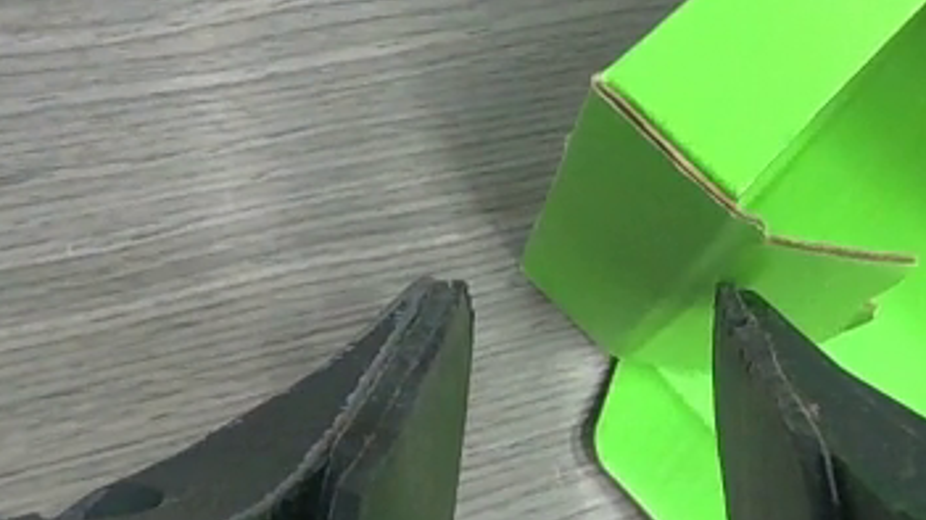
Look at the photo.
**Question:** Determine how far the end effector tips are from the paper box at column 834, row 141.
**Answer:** 10.0 centimeters

